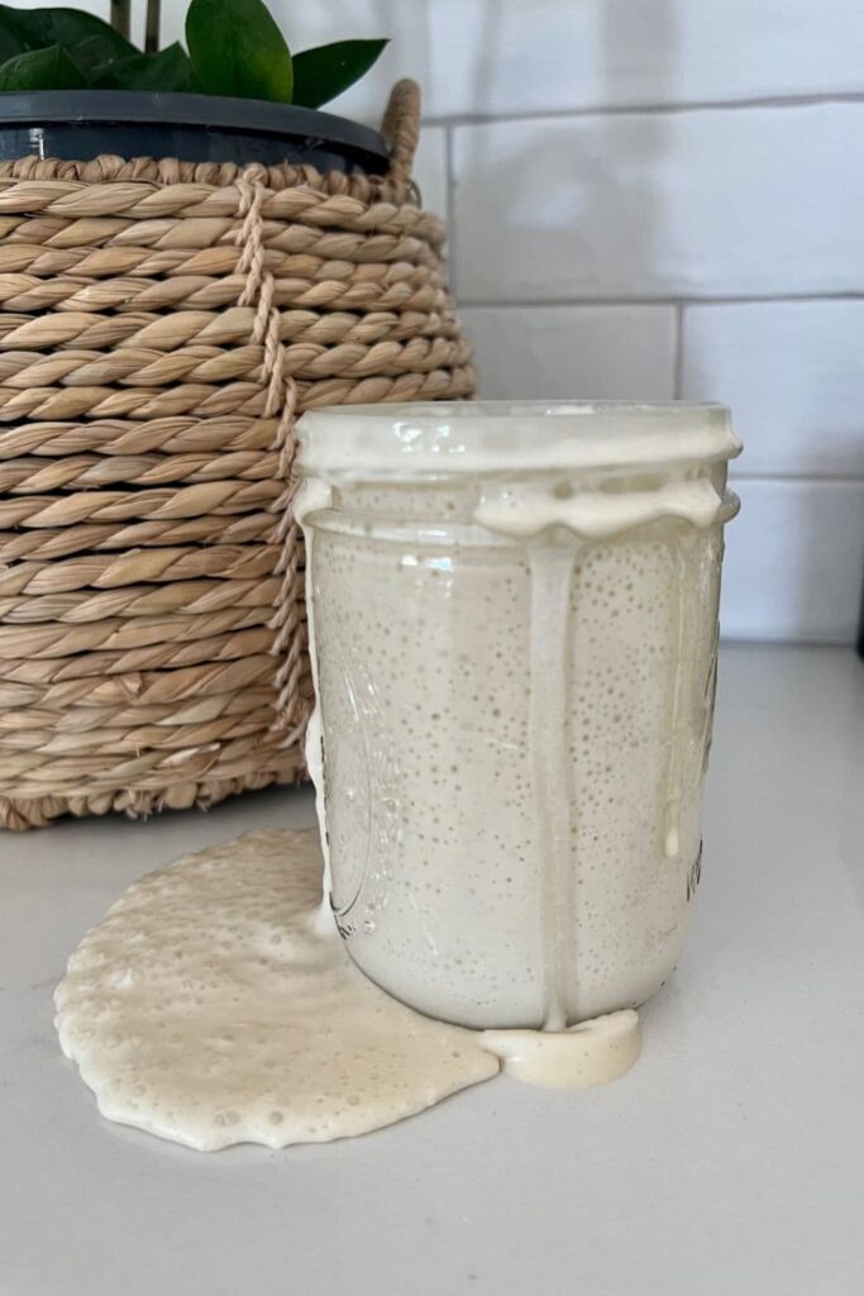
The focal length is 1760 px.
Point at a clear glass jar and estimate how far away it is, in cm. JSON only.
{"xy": [515, 692], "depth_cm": 34.4}
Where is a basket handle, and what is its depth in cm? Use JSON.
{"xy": [401, 128], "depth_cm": 49.3}
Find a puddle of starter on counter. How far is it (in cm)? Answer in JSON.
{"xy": [273, 1013], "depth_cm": 37.3}
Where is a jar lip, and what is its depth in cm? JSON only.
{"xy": [510, 436], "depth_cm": 33.0}
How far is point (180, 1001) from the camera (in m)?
0.377
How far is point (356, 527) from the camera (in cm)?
35.1
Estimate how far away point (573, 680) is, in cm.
34.5
